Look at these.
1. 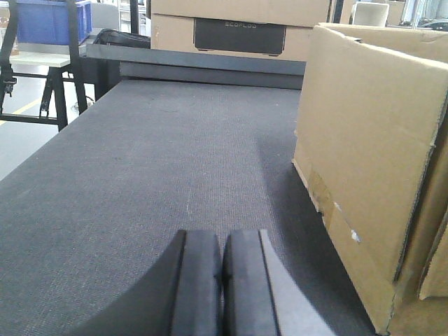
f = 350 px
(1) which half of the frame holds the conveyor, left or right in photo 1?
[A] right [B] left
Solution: [B] left
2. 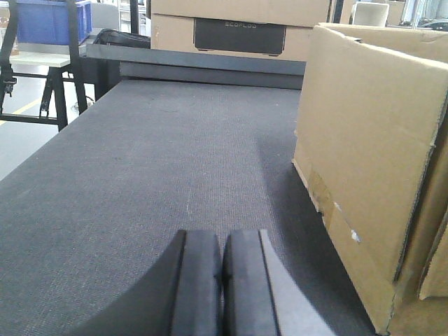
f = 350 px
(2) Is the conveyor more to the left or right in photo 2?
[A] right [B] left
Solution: [B] left
